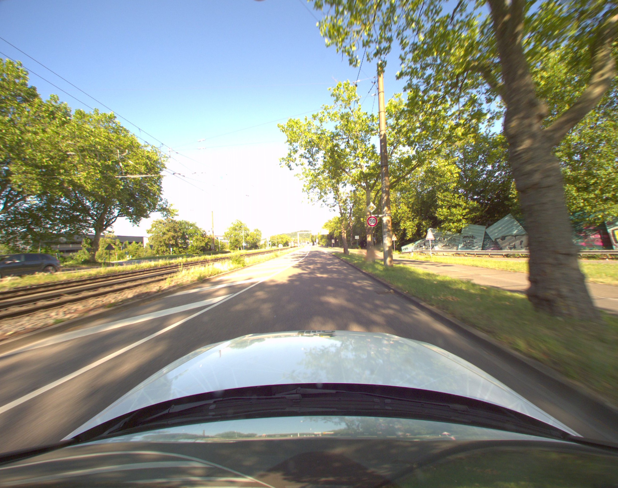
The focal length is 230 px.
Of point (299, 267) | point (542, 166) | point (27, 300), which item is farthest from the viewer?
point (299, 267)

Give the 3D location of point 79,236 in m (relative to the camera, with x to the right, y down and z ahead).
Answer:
(-31.93, -0.84, 31.58)

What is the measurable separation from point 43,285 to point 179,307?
10.1 metres

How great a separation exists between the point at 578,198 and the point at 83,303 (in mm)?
32455

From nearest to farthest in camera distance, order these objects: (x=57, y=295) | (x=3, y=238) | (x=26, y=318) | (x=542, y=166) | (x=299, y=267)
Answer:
(x=542, y=166)
(x=26, y=318)
(x=57, y=295)
(x=299, y=267)
(x=3, y=238)

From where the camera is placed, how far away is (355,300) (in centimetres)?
627

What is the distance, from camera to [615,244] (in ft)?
59.4

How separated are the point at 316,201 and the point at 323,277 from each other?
638 inches

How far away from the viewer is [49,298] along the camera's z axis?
24.5ft

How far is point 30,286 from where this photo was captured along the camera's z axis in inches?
393

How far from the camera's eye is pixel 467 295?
613cm

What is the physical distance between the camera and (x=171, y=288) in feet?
25.4

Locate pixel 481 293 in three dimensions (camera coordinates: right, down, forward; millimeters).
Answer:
(4861, 1447, 6694)

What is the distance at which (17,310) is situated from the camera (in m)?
6.35

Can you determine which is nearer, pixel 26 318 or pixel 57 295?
pixel 26 318

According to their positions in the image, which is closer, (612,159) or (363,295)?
(363,295)

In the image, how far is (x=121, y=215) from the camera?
3200 cm

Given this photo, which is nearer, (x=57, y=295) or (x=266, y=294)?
(x=266, y=294)

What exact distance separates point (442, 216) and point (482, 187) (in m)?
6.07

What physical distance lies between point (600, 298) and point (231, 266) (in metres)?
14.4

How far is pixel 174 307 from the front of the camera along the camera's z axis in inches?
233

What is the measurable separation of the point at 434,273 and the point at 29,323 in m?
13.1

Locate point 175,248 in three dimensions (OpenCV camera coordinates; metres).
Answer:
(-41.83, 1.78, 70.18)
